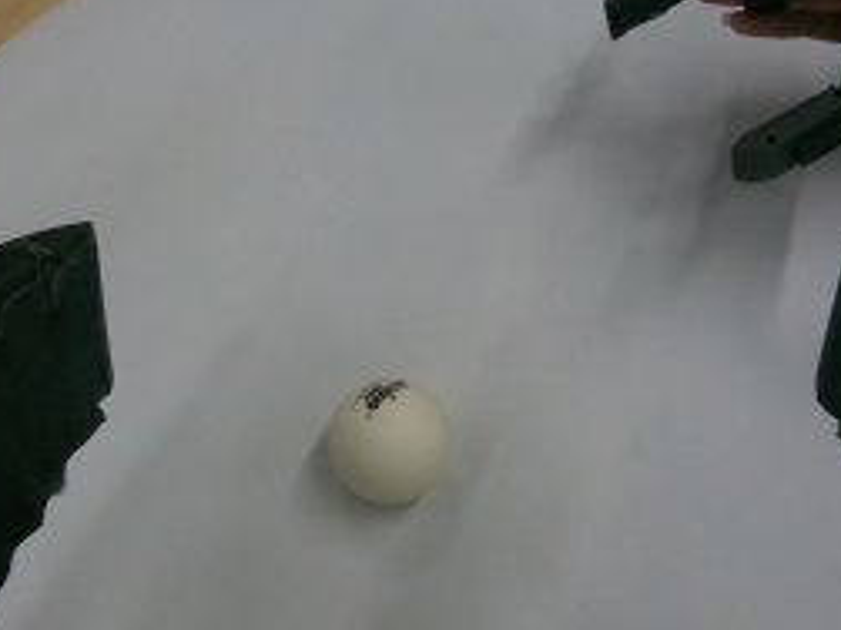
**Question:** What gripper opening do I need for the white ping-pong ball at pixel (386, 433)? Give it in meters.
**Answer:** 0.037 meters

